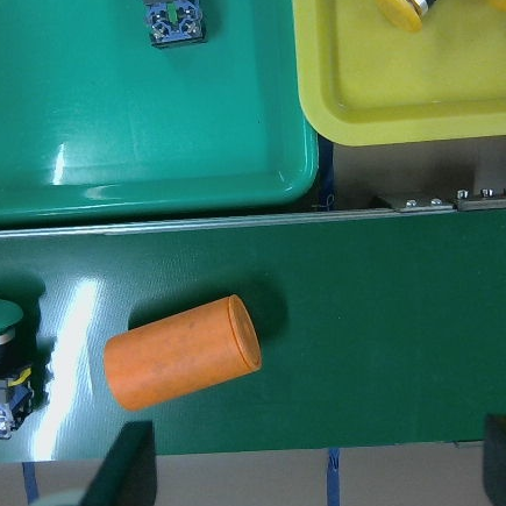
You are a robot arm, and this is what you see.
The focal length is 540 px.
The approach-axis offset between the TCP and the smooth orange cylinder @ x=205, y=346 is 14.1 centimetres.
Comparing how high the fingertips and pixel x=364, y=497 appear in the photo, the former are higher.
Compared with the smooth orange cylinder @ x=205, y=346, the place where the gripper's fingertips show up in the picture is lower.
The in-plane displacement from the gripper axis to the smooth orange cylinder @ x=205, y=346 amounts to 5.2 centimetres to the left and 2.0 centimetres down.
